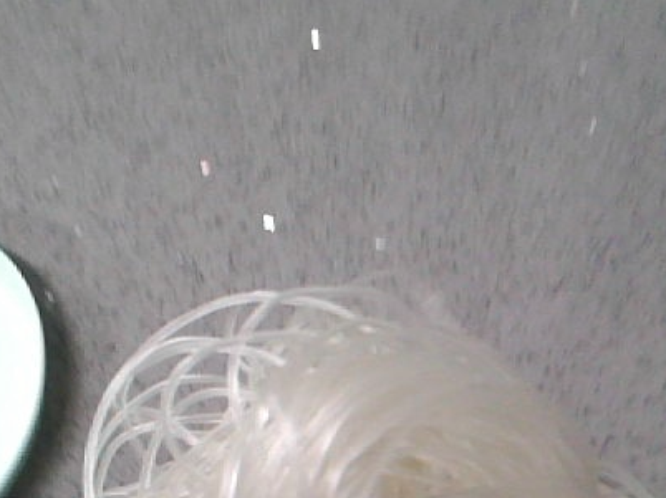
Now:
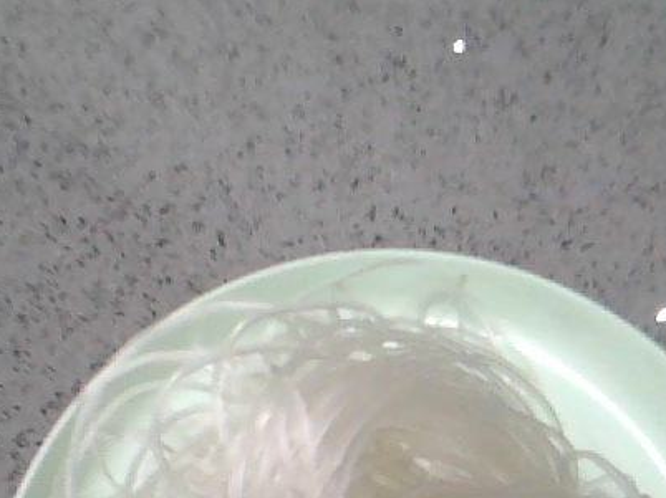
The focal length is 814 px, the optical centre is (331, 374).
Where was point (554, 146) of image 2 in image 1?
out of view
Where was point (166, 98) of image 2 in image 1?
out of view
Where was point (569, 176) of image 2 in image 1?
out of view
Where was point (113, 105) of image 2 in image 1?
out of view
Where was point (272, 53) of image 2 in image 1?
out of view
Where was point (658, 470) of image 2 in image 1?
out of view
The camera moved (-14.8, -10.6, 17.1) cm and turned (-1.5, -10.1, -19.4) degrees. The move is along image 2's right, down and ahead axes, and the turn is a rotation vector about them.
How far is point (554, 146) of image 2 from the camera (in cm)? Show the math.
Match in image 1: out of view, so can't triangulate
Depth by eye ≈ 27.0 cm
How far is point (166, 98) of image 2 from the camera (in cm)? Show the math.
Match in image 1: out of view, so can't triangulate
Depth by eye ≈ 29.1 cm
